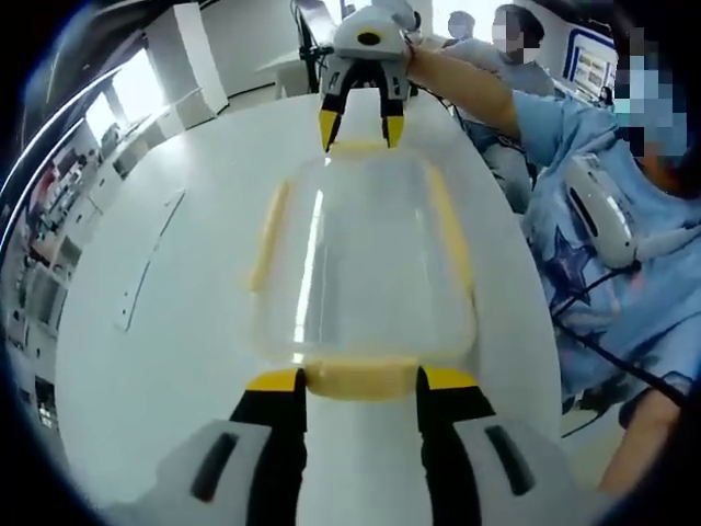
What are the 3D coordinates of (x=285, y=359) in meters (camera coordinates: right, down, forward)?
(-0.064, 0.088, 0.189)

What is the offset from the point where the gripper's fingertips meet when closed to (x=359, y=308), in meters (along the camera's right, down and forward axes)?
(0.005, -0.008, 0.086)

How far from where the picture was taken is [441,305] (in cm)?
20.4

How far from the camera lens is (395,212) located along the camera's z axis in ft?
0.880

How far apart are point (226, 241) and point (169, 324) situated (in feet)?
0.446

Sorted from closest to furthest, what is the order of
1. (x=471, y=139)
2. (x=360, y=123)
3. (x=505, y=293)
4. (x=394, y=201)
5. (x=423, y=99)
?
(x=505, y=293) < (x=394, y=201) < (x=360, y=123) < (x=423, y=99) < (x=471, y=139)

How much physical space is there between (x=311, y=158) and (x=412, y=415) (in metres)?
0.371

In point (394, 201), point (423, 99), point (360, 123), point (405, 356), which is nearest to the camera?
point (405, 356)

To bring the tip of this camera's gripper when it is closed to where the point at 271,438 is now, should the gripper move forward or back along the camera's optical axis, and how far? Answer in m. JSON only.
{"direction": "back", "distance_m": 0.071}

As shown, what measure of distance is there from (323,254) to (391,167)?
17.1cm

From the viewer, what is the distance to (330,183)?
0.306m

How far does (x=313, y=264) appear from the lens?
0.239 m

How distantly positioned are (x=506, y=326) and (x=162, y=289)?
1.386 ft

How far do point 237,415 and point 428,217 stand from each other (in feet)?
0.854

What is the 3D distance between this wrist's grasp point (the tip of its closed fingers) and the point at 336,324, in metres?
0.081

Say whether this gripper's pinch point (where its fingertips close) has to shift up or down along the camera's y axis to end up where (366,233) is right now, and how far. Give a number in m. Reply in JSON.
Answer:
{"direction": "up", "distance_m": 0.081}

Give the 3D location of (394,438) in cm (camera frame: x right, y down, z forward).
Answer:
(3.1, 14.3, 14.6)

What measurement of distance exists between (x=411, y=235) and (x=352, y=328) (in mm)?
119

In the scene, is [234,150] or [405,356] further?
[234,150]

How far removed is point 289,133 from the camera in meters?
0.413

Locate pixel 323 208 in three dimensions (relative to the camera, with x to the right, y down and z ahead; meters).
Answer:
(-0.041, -0.066, 0.281)

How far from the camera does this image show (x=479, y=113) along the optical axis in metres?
0.290

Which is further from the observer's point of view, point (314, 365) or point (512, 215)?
point (512, 215)

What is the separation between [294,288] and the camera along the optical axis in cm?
22.6

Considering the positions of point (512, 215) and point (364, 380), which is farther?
point (512, 215)

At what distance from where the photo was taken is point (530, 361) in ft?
0.532

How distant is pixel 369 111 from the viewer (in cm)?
44.1
